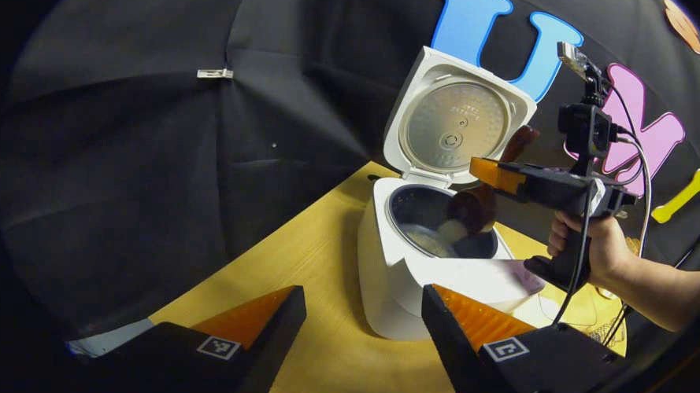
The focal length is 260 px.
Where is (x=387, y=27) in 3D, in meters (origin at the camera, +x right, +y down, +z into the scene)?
(0.082, -0.444, 0.460)

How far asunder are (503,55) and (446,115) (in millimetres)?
251

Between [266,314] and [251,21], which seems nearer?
[266,314]

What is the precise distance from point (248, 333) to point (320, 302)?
0.292 m

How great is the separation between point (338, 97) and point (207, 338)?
0.688 meters

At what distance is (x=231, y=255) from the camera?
83.6 cm

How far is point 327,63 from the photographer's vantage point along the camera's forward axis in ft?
1.923

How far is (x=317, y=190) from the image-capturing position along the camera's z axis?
879 millimetres

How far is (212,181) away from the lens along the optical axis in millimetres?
654

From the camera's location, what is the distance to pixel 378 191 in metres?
0.413

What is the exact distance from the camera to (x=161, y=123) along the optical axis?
0.445 metres

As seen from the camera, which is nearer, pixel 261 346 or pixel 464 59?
pixel 261 346

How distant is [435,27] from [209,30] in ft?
1.722

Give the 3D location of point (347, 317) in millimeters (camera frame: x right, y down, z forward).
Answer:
(-6, 209, 345)

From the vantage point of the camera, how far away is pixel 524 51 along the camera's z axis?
354mm

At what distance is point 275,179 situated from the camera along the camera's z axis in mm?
818

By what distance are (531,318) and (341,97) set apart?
78.8 cm

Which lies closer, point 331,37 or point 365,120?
point 331,37

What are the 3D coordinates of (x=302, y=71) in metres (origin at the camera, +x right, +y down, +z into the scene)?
(-0.137, -0.393, 0.615)

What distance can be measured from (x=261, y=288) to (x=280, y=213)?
0.575m

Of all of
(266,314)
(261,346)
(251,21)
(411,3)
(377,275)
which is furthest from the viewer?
(251,21)

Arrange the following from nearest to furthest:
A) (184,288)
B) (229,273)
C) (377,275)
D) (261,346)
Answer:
(261,346), (377,275), (229,273), (184,288)

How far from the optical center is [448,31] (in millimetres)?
407
